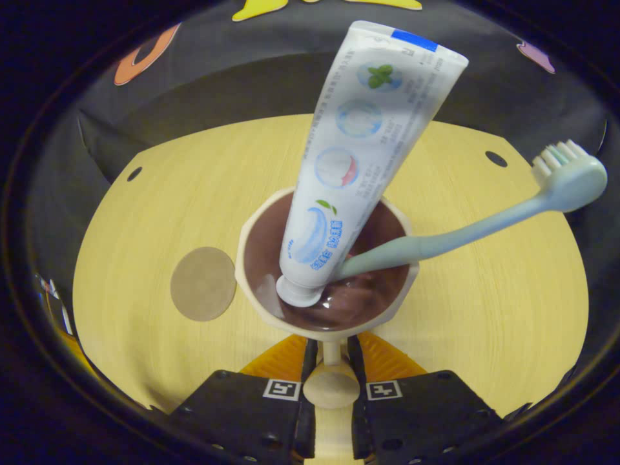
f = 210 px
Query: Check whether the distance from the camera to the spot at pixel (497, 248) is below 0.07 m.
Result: no
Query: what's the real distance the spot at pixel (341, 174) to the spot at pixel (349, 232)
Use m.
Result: 0.025 m
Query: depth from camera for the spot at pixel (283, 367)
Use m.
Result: 0.082 m
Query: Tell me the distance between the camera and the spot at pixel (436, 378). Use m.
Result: 0.052 m
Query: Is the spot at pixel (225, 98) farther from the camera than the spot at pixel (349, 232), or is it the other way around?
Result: the spot at pixel (225, 98)
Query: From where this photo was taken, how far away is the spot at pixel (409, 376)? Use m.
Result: 0.064 m
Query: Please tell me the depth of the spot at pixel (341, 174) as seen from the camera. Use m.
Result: 0.063 m
